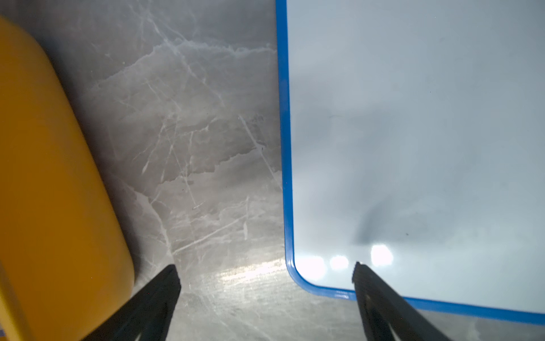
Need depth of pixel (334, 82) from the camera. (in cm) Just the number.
10.5
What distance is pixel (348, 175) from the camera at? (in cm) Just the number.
11.1
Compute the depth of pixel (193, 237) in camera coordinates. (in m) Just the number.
0.143
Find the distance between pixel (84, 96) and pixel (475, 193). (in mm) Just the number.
258
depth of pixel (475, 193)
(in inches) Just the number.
3.9
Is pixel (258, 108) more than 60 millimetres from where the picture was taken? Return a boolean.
True
